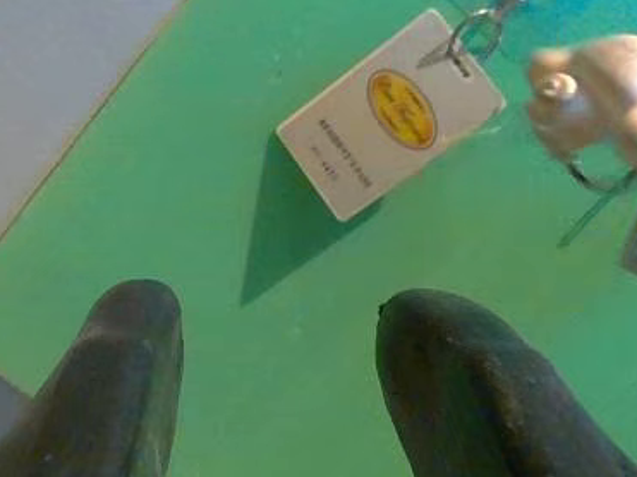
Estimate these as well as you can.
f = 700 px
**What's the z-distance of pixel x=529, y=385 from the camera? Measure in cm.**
7

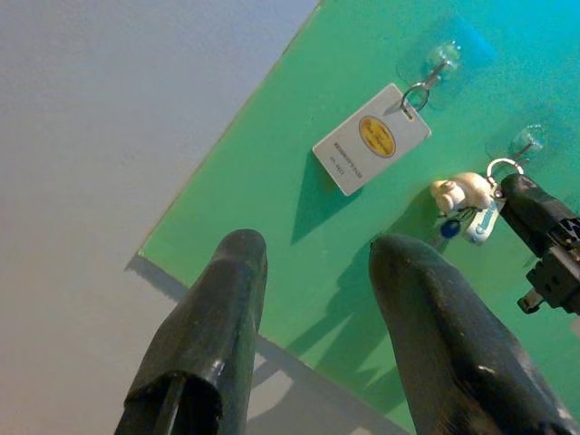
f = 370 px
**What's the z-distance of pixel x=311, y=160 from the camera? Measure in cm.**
30

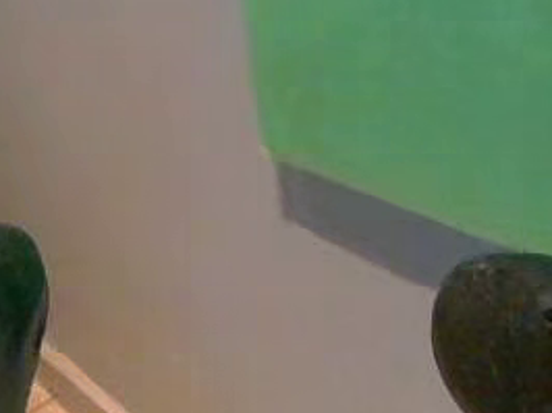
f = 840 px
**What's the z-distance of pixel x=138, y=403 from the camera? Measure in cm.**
95

